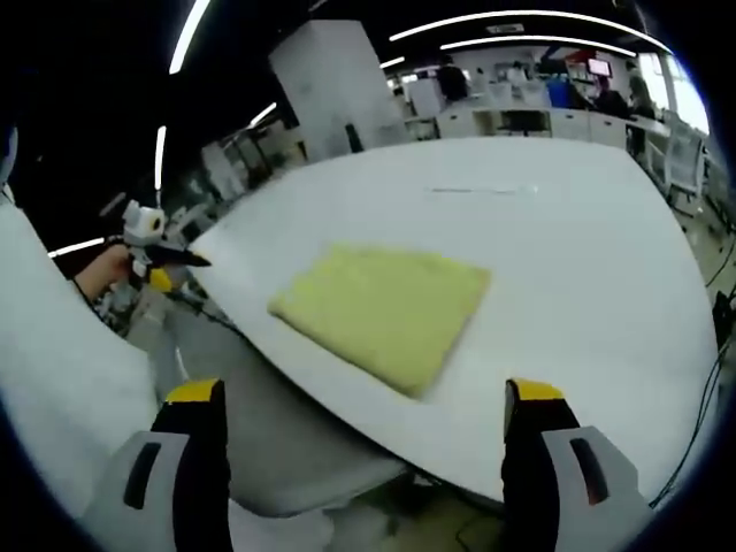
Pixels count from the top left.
What's the z-distance of the grey chair at 276,443 from the camera, in centimeters? Leave out the unit. -> 25.3
Any idea how far the grey chair at 276,443 is from the garment at 385,305, in centimeters? Leave out the unit. -> 25.8
Check: the thin pale strip at 483,190 nearer than 25 centimeters to camera? -> No
which of the garment at 385,305 and the point at 404,115 does the camera see from farther away -> point at 404,115
Kindly provide the distance between the point at 404,115 and the point at 351,133. [centimeters] Leave out the unit. -> 66.6
From the camera's point of view, how much farther is the point at 255,132 than the point at 499,122, in centimeters? Leave out the unit. -> 193.9
